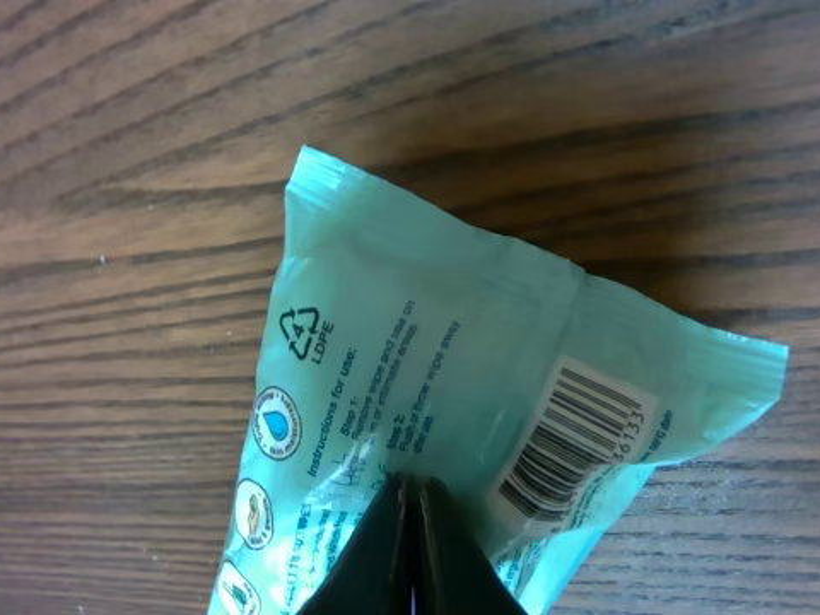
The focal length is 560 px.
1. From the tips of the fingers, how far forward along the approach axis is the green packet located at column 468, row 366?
0.6 cm
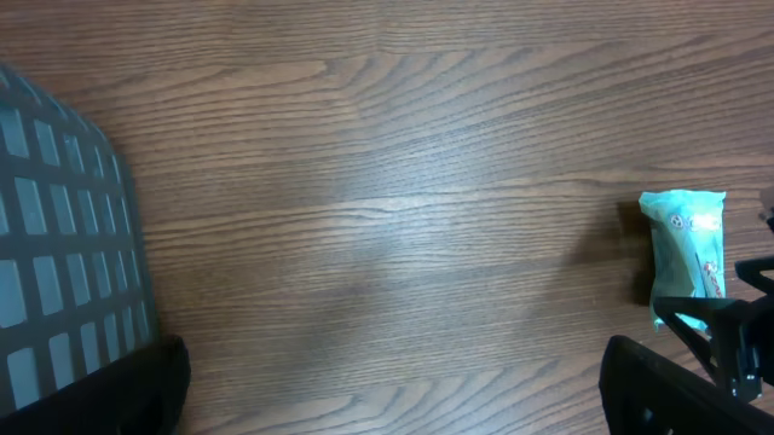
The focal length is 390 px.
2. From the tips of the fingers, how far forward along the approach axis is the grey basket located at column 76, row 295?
9.0 cm
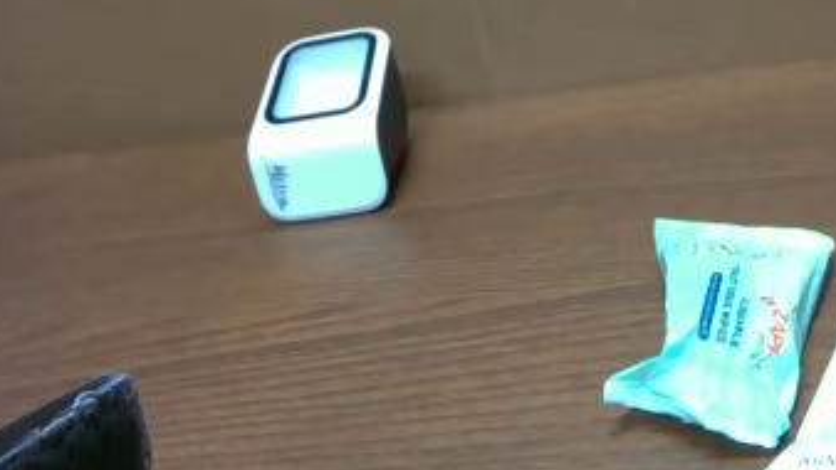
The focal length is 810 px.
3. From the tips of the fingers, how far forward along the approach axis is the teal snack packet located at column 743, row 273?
22.1 cm
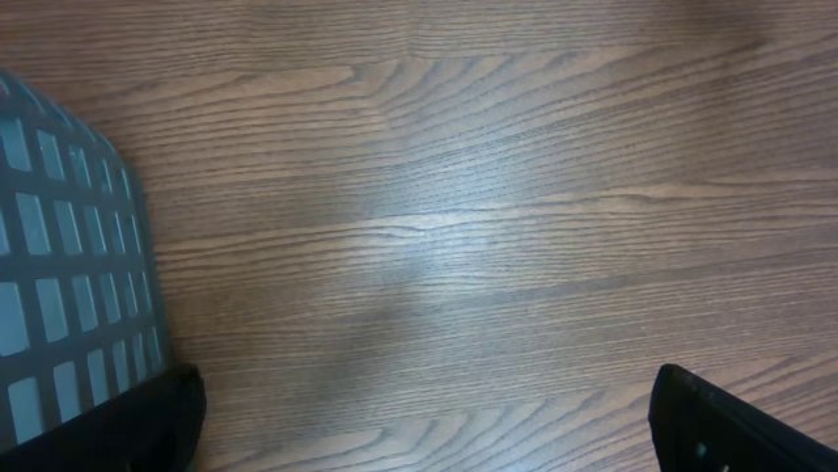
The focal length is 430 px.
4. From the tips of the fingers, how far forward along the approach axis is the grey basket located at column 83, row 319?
9.0 cm
